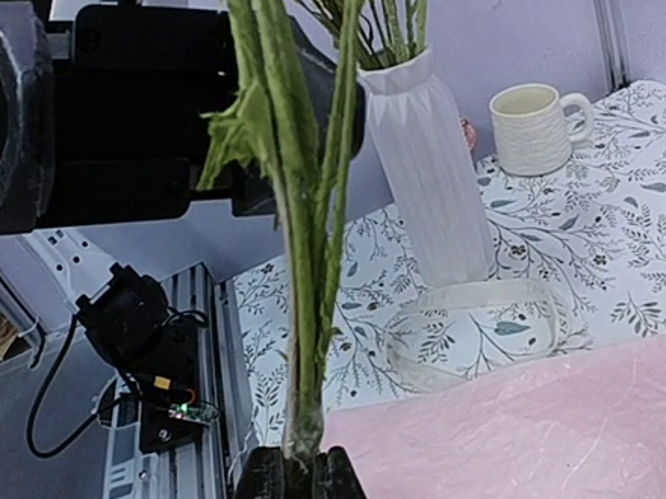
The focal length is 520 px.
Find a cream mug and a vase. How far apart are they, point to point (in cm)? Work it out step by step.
Cream mug: pixel (535, 138), depth ≈ 56.7 cm
Vase: pixel (413, 112), depth ≈ 40.2 cm
Gap across the image ≈ 19.3 cm
Depth gap = 56.7 − 40.2 = 16.5 cm
Straight-line distance = √(gap across the image² + depth gap²) = √(19.3² + 16.5²) = 25.4 cm
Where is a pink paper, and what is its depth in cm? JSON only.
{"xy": [625, 455], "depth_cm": 27.7}
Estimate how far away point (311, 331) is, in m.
0.083
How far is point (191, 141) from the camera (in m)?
0.162
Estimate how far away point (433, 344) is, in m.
0.455
